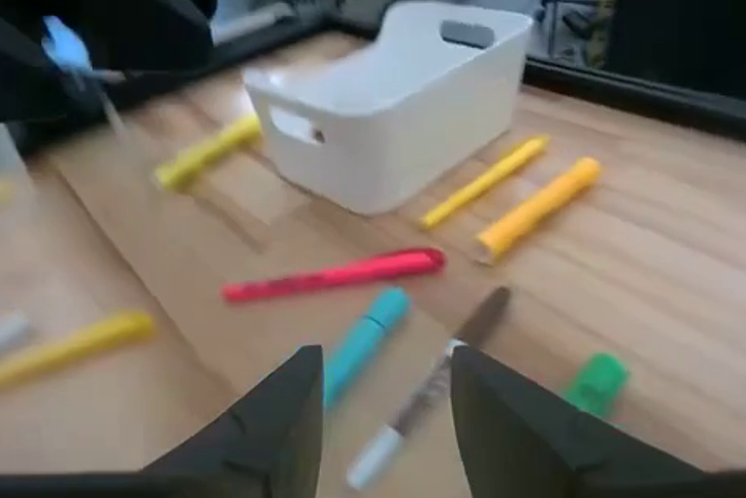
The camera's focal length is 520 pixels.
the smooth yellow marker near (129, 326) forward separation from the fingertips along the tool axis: 18.0 centimeters
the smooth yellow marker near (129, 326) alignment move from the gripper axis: 13.7 centimeters left / 7.8 centimeters down
